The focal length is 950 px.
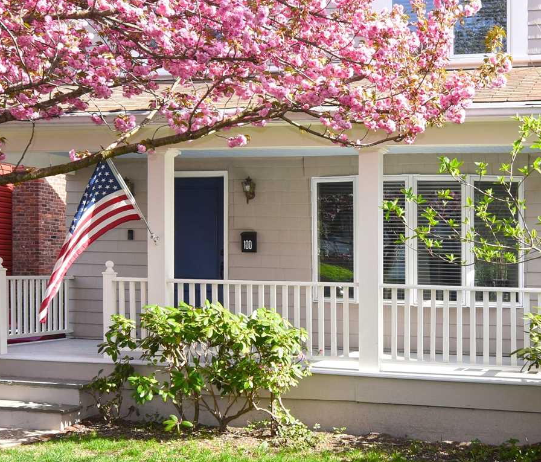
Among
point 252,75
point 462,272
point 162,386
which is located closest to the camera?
point 252,75

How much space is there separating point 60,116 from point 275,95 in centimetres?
284

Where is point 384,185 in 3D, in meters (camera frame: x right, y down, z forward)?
(1.45, -0.58, 12.00)

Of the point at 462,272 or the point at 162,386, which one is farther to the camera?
the point at 462,272

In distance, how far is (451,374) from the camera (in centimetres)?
944

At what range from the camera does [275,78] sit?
26.3ft

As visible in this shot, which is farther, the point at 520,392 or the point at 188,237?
the point at 188,237

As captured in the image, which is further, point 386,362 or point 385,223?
point 385,223

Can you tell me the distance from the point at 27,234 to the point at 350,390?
31.5ft

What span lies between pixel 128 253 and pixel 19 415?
372 centimetres

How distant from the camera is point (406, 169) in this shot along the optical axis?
1194cm

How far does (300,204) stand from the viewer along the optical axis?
12.4 m

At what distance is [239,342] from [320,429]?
51.6 inches

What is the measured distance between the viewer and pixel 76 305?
13.5m

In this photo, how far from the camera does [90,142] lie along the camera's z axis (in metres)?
10.9

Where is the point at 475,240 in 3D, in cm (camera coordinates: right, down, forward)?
(139, 6, 641)

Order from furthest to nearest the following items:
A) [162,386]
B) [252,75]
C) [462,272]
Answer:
[462,272]
[162,386]
[252,75]

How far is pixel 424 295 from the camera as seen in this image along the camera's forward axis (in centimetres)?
1193

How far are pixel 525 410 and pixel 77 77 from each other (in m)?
5.15

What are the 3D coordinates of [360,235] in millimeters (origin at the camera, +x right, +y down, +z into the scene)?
(915, 37, 9666)

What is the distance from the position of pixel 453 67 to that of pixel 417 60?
2.64 m

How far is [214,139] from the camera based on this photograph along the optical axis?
409 inches

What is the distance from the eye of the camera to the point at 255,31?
7472 mm
